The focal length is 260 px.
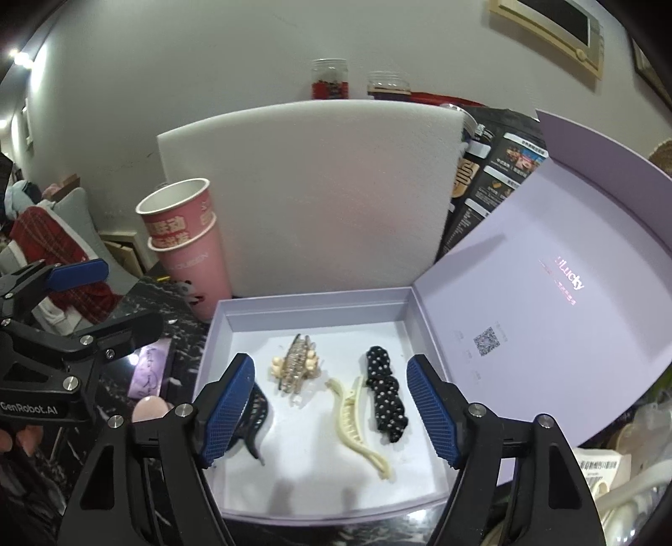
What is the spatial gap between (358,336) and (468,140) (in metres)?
0.283

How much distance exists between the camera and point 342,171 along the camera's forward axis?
0.693 ft

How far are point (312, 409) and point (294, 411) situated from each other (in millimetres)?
18

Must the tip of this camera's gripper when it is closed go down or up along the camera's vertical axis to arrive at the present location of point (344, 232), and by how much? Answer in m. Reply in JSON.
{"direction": "up", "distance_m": 0.090}

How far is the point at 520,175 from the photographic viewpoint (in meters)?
0.209

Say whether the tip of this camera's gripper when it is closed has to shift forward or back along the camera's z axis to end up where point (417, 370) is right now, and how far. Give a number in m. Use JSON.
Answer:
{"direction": "back", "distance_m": 0.028}

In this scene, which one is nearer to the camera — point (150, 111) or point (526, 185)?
point (526, 185)

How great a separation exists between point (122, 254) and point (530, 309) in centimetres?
123.0

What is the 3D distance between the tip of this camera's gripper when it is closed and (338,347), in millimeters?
166

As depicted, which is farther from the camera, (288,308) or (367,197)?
(288,308)

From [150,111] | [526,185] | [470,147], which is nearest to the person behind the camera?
[526,185]

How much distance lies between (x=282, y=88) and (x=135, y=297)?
0.463 meters

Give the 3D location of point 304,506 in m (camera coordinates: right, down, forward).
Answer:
(-0.023, 0.190, 0.163)

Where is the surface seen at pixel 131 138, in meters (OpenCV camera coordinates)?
(-0.590, -0.438, 0.498)

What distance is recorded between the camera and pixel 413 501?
0.159m

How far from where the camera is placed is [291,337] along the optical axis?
303 millimetres

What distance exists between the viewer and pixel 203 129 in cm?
21.5

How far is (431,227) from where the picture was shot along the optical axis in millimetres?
231

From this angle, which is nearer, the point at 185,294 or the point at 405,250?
the point at 405,250

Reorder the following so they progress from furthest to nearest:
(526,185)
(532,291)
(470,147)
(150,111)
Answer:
(150,111)
(470,147)
(526,185)
(532,291)

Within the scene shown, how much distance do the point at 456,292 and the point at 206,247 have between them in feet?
0.856

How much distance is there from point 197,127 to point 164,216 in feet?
0.359

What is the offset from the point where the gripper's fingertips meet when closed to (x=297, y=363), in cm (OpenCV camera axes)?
(-3.3, 3.6, 10.5)

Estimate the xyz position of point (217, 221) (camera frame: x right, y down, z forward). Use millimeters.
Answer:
(-136, -79, 283)

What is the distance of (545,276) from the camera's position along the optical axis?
153 mm

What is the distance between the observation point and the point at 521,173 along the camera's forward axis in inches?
8.18

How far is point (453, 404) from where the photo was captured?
75 millimetres
